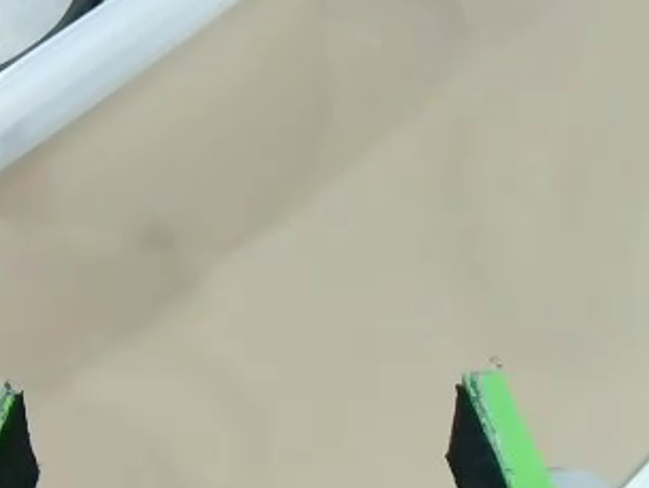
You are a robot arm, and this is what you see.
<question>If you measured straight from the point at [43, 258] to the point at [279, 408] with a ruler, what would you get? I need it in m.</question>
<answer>around 0.141 m</answer>
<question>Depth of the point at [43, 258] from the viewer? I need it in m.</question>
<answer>around 0.371 m</answer>
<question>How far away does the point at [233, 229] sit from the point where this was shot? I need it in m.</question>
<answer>around 0.391 m</answer>
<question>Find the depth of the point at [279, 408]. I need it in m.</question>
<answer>around 0.378 m</answer>
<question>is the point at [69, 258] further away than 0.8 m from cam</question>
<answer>no</answer>
